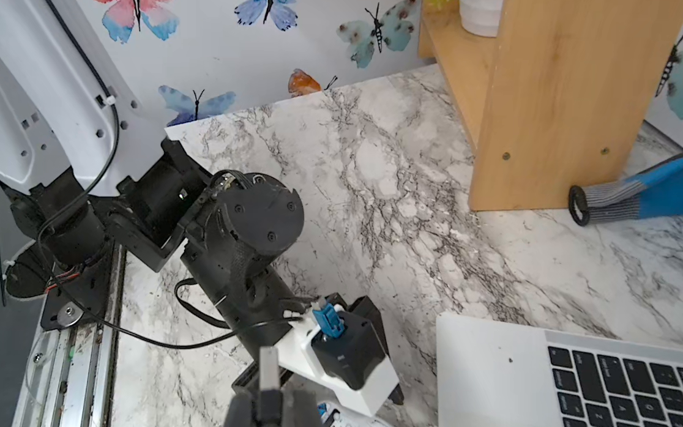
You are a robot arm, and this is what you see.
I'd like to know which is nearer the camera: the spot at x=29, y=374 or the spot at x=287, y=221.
the spot at x=287, y=221
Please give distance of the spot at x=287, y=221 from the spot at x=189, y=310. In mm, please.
about 218 mm
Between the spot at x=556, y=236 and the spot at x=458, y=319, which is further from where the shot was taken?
the spot at x=556, y=236
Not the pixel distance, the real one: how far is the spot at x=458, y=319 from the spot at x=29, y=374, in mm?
about 440 mm
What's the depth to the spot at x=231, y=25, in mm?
about 668 mm
